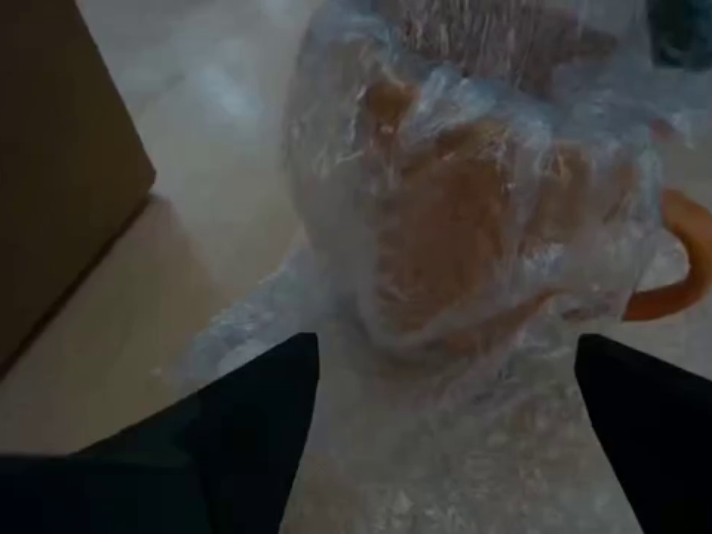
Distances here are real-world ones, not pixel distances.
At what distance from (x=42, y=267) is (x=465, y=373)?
170mm

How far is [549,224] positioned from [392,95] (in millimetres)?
49

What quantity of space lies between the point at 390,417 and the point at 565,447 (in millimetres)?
61

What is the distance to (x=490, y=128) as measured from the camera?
10.6 centimetres

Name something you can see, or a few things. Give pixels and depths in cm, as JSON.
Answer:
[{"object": "mug", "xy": [518, 223], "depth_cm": 11.3}]

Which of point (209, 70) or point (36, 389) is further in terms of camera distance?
point (209, 70)

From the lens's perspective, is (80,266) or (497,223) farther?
(80,266)

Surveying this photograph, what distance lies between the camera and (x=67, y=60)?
7.71 inches

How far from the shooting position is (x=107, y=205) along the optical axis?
9.04 inches

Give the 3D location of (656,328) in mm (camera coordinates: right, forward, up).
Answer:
(123, 184, -25)

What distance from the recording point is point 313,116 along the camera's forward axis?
13.5 cm

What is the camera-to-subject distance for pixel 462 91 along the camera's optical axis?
0.364 feet

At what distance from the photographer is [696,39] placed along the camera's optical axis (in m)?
0.10

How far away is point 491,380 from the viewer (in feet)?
0.57

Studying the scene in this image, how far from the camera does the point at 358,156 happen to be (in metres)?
0.13

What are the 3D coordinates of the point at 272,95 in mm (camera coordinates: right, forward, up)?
(-55, 325, 114)

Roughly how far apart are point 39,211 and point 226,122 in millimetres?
136

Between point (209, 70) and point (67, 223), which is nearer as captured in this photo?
point (67, 223)
